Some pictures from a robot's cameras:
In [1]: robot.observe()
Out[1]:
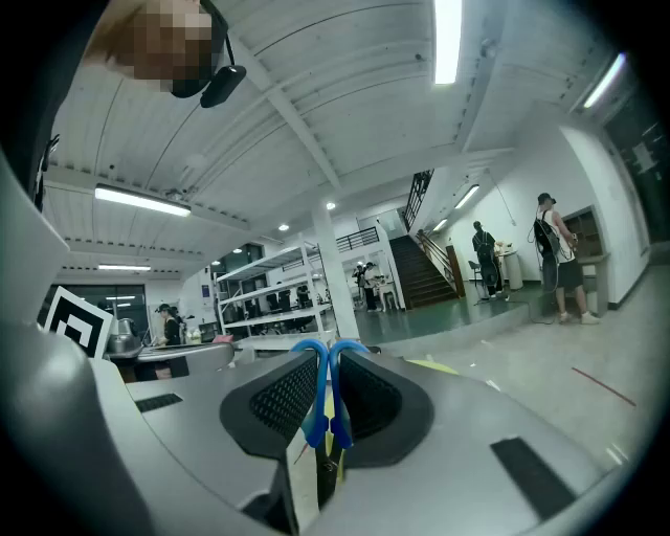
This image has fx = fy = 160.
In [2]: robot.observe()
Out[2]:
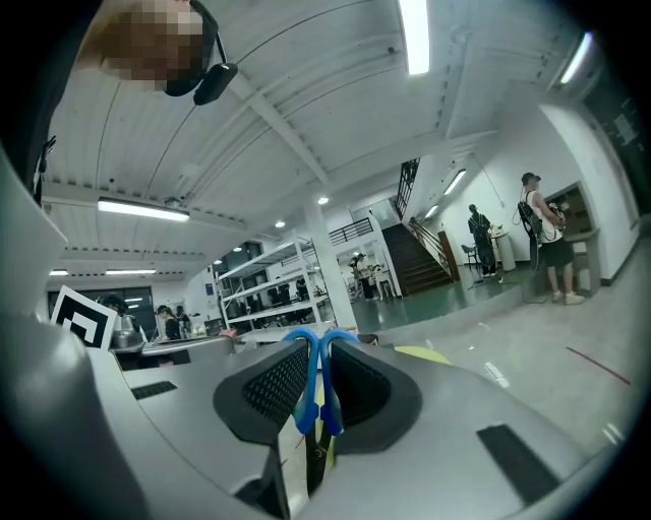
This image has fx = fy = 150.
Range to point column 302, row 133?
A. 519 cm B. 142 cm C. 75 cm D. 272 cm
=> B
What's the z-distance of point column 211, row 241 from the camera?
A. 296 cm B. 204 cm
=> A
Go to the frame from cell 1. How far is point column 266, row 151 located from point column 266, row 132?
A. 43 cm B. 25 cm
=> B
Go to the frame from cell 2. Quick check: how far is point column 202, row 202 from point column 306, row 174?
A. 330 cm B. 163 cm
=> B
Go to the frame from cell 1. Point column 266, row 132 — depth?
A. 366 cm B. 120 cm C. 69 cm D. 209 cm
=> B
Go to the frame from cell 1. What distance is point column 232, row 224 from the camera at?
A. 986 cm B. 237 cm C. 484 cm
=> B
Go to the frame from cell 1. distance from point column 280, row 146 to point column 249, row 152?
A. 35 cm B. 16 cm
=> A
